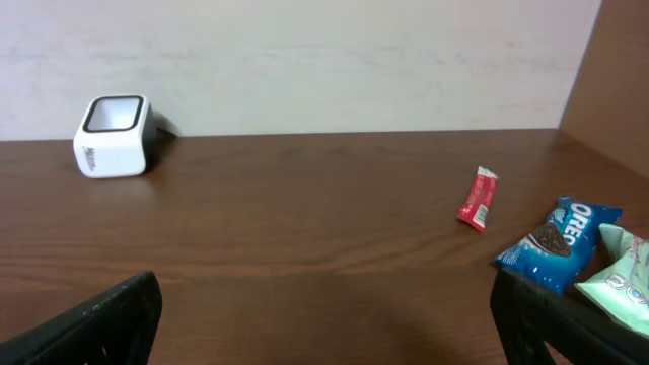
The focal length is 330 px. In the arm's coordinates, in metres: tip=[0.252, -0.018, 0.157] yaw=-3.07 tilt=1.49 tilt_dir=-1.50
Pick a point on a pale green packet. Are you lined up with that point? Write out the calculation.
Pale green packet: at (616, 288)
Where the gripper would land, going straight down: below the image
Error right in the image ≈ 0.245 m
Error up in the image ≈ 0.133 m
Image right, in the arm's axes = (cos(yaw), sin(yaw)) = (cos(-3.07), sin(-3.07)) = (-0.997, -0.072)
Image up, in the arm's axes = (-sin(yaw), cos(yaw)) = (0.072, -0.997)
Move = error right × image right + error up × image up = 0.245 × (-0.997, -0.072) + 0.133 × (0.072, -0.997) = (-0.235, -0.150) m
Target = tip + move = (0.252, -0.018) + (-0.235, -0.150) = (0.017, -0.168) m
Distance to move = √((-0.235)² + (-0.150)²) = 0.279 m
Lined up (within 0.02 m)? 0.279 ≥ 0.02, so no
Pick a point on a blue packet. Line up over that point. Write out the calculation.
Blue packet: at (551, 254)
Where the gripper would land, going straight down: below the image
Error right in the image ≈ 0.217 m
Error up in the image ≈ 0.177 m
Image right, in the arm's axes = (cos(yaw), sin(yaw)) = (cos(-3.07), sin(-3.07)) = (-0.997, -0.072)
Image up, in the arm's axes = (-sin(yaw), cos(yaw)) = (0.072, -0.997)
Move = error right × image right + error up × image up = 0.217 × (-0.997, -0.072) + 0.177 × (0.072, -0.997) = (-0.204, -0.192) m
Target = tip + move = (0.252, -0.018) + (-0.204, -0.192) = (0.048, -0.210) m
Distance to move = √((-0.204)² + (-0.192)²) = 0.280 m
Lined up to begin with (within 0.02 m)? 0.280 ≥ 0.02, so no
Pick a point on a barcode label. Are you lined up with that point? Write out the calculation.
Barcode label: at (481, 214)
Where the gripper would land, going straight down: below the image
Error right in the image ≈ 0.190 m
Error up in the image ≈ 0.266 m
Image right, in the arm's axes = (cos(yaw), sin(yaw)) = (cos(-3.07), sin(-3.07)) = (-0.997, -0.072)
Image up, in the arm's axes = (-sin(yaw), cos(yaw)) = (0.072, -0.997)
Move = error right × image right + error up × image up = 0.190 × (-0.997, -0.072) + 0.266 × (0.072, -0.997) = (-0.170, -0.279) m
Target = tip + move = (0.252, -0.018) + (-0.170, -0.279) = (0.082, -0.297) m
Distance to move = √((-0.170)² + (-0.279)²) = 0.327 m
Lined up (within 0.02 m)? 0.327 ≥ 0.02, so no
